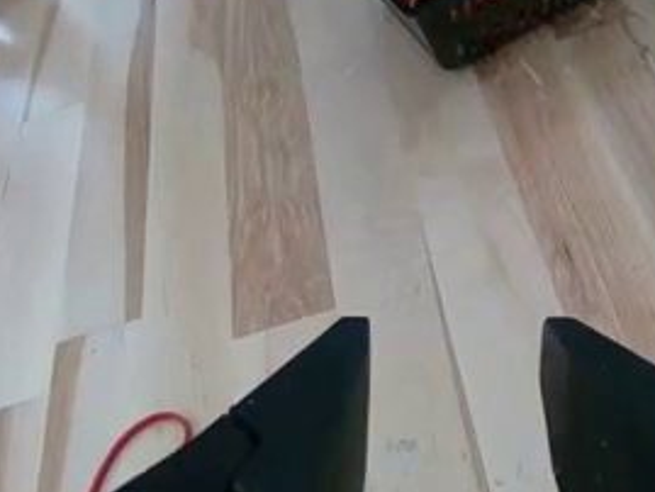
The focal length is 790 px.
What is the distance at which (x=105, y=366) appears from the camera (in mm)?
357

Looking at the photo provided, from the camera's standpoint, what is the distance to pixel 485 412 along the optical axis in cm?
28.5

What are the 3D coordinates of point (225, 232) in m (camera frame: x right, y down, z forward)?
(-0.048, -0.007, 0.381)

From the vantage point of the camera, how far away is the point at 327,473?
70 mm

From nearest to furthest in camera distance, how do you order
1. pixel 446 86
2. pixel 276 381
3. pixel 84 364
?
pixel 276 381, pixel 84 364, pixel 446 86

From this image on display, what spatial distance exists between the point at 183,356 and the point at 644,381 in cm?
28.3

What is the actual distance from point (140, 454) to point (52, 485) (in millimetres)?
39

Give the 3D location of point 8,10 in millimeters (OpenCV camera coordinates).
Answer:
(-232, -172, 585)

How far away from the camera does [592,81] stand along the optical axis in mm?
359

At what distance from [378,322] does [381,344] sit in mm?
10

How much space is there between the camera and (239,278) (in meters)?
0.361

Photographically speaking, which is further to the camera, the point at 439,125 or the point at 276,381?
the point at 439,125

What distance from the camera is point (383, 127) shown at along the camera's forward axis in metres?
0.386

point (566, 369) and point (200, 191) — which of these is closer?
point (566, 369)

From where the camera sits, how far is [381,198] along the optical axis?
0.360 meters

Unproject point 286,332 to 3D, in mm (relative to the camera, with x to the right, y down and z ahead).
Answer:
(-17, 36, 335)

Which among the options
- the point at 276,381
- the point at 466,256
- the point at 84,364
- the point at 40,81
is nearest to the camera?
the point at 276,381

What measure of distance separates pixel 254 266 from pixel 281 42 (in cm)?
15.8

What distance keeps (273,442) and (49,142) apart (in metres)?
0.438

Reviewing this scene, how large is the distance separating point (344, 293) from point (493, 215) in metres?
0.072

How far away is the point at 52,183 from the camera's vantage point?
1.464 feet

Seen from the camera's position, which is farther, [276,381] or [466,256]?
[466,256]

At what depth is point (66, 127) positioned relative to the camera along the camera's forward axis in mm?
473
